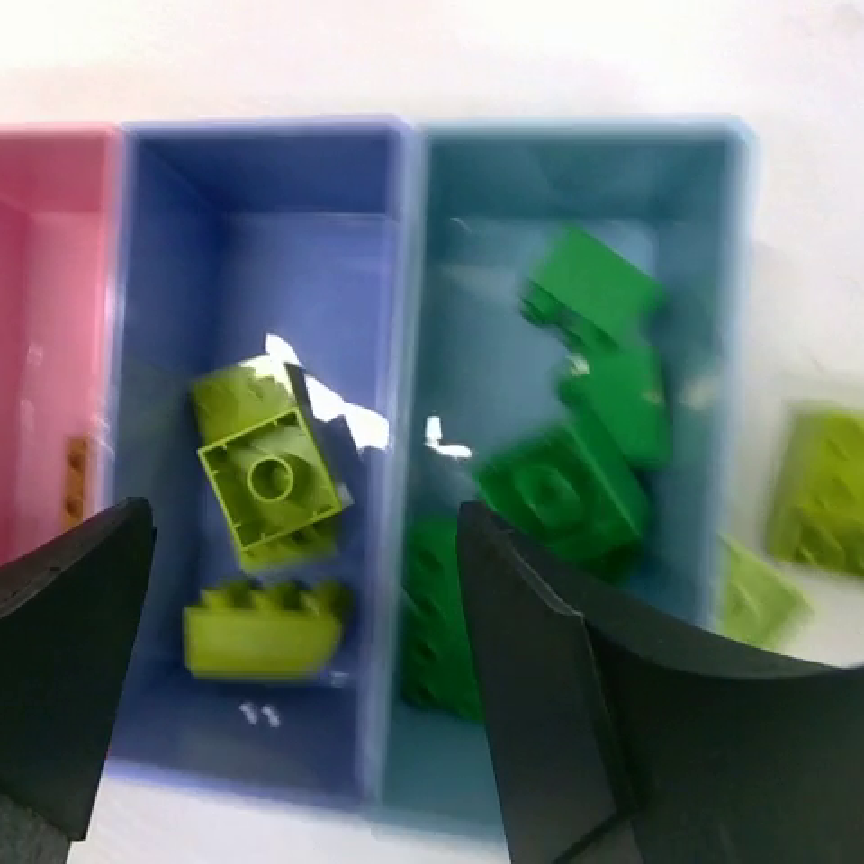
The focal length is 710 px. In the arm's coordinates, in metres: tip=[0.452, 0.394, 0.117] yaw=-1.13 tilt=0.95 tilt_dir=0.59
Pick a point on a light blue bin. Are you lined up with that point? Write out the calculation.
Light blue bin: pixel (659, 188)
Where the gripper would land if it went straight down: (350, 504)
Error right in the image ~ 0.084 m
Error up in the image ~ 0.085 m
Image right, in the arm's axes = (cos(yaw), sin(yaw)) = (cos(-1.13), sin(-1.13)) = (0.427, -0.904)
Image up, in the arm's axes = (-sin(yaw), cos(yaw)) = (0.904, 0.427)
Move = error right * image right + error up * image up = 0.084 * (0.427, -0.904) + 0.085 * (0.904, 0.427) = (0.113, -0.040) m
New position = tip + move = (0.452, 0.394) + (0.113, -0.040) = (0.565, 0.354) m
Length of the move = sqrt(0.113**2 + (-0.040)**2) = 0.120 m
Lined up (within 0.02 m)? 0.120 >= 0.02, so no
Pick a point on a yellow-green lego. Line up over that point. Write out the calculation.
Yellow-green lego: pixel (251, 630)
Where the gripper would land if it went straight down: (350, 504)
Error right in the image ~ -0.030 m
Error up in the image ~ -0.039 m
Image right, in the arm's axes = (cos(yaw), sin(yaw)) = (cos(-1.13), sin(-1.13)) = (0.427, -0.904)
Image up, in the arm's axes = (-sin(yaw), cos(yaw)) = (0.904, 0.427)
Move = error right * image right + error up * image up = -0.030 * (0.427, -0.904) + (-0.039) * (0.904, 0.427) = (-0.048, 0.010) m
New position = tip + move = (0.452, 0.394) + (-0.048, 0.010) = (0.404, 0.404) m
Length of the move = sqrt((-0.048)**2 + 0.010**2) = 0.049 m
Already lined up (within 0.02 m)? 0.049 >= 0.02, so no
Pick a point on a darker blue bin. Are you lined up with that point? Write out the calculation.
Darker blue bin: pixel (263, 229)
Where the gripper would land if it went straight down: (350, 504)
Error right in the image ~ -0.035 m
Error up in the image ~ 0.092 m
Image right, in the arm's axes = (cos(yaw), sin(yaw)) = (cos(-1.13), sin(-1.13)) = (0.427, -0.904)
Image up, in the arm's axes = (-sin(yaw), cos(yaw)) = (0.904, 0.427)
Move = error right * image right + error up * image up = -0.035 * (0.427, -0.904) + 0.092 * (0.904, 0.427) = (0.068, 0.071) m
New position = tip + move = (0.452, 0.394) + (0.068, 0.071) = (0.520, 0.465) m
Length of the move = sqrt(0.068**2 + 0.071**2) = 0.098 m
Lined up (within 0.02 m)? 0.098 >= 0.02, so no
